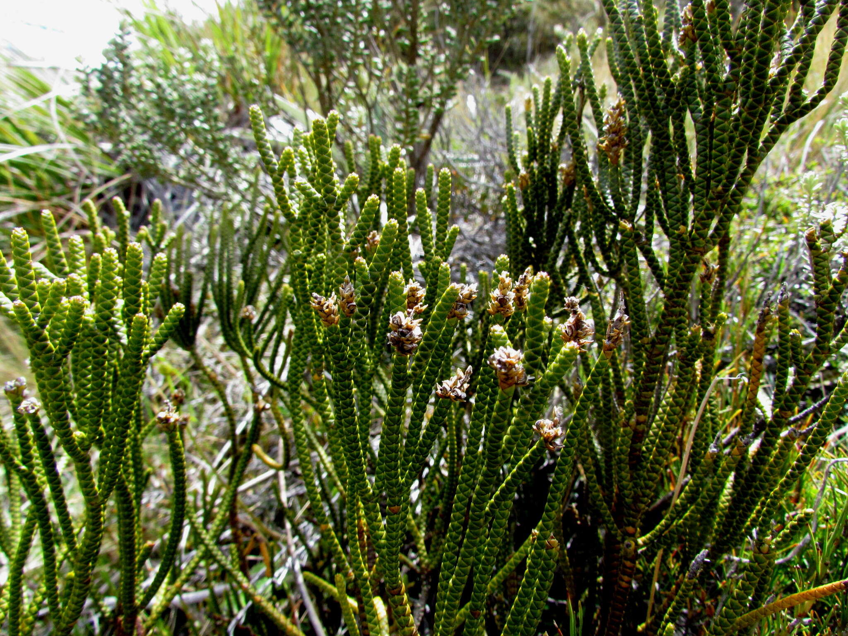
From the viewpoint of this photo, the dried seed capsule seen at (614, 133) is 14.7 cm away.
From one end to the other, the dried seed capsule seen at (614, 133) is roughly 1.5 cm.
